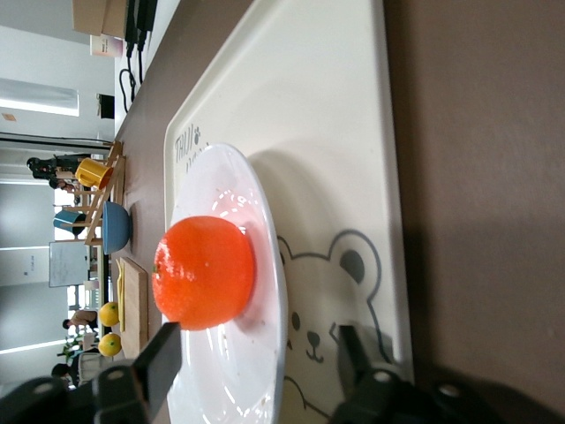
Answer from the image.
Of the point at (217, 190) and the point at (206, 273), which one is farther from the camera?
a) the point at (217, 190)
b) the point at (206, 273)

a

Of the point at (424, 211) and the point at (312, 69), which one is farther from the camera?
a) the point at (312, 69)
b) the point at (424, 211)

a

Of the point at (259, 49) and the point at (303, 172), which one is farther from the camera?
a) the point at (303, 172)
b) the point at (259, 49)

b

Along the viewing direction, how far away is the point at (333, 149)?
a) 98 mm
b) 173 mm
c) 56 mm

b

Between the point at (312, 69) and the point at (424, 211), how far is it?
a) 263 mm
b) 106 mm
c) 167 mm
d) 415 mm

b

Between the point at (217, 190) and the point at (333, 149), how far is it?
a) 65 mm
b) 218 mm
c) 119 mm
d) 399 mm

c

